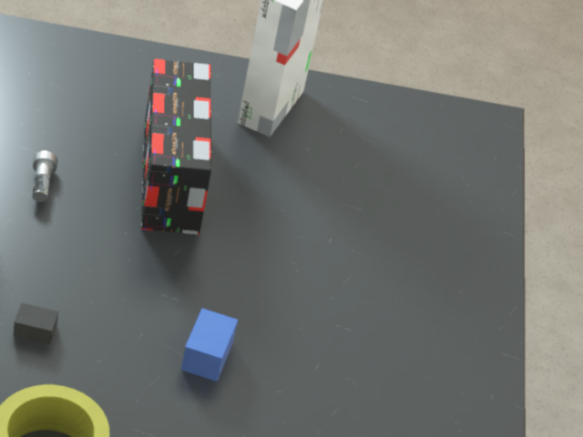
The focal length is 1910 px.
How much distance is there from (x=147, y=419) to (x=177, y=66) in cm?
40.5

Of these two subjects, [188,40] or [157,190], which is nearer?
[157,190]

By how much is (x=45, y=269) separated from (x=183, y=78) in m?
0.251

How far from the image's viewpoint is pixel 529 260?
126.01 inches

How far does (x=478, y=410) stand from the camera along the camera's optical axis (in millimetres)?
1830

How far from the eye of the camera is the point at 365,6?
3615 millimetres

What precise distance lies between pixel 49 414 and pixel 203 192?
0.299 m

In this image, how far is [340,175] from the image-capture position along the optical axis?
79.97 inches

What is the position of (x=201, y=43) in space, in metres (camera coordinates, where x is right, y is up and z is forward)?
(-0.163, 0.318, 3.462)

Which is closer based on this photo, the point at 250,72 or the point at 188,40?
the point at 250,72

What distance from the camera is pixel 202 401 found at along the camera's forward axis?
1783mm

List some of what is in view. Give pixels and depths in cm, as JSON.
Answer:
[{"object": "bolt", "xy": [43, 174], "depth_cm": 193.2}, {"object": "block", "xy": [35, 323], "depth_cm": 179.1}]

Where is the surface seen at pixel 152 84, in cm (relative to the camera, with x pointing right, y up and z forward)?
(-14.2, 13.8, 195.4)

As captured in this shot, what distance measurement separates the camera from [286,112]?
2081 mm

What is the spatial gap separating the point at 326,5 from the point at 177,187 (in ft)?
5.785

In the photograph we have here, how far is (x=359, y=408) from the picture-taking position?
1.807 meters

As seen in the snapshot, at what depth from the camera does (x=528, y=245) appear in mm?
3227
